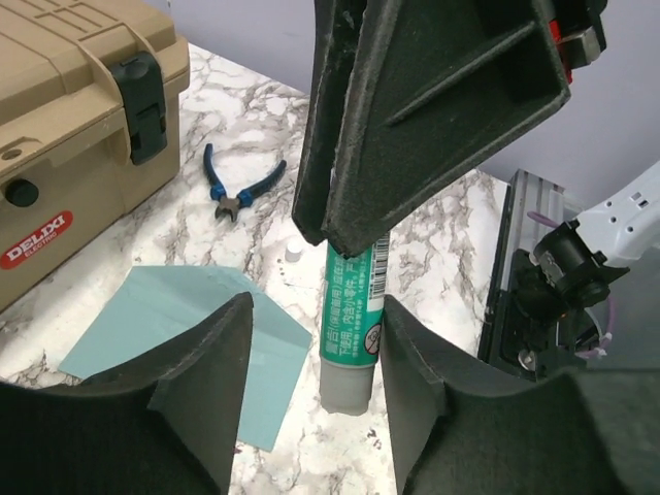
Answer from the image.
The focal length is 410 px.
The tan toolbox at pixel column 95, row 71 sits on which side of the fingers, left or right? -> left
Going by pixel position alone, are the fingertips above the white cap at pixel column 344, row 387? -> yes
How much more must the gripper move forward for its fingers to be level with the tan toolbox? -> roughly 26.2 cm
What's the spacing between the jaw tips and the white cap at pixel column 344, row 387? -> roughly 3.5 cm
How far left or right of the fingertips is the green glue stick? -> right 1.3 cm
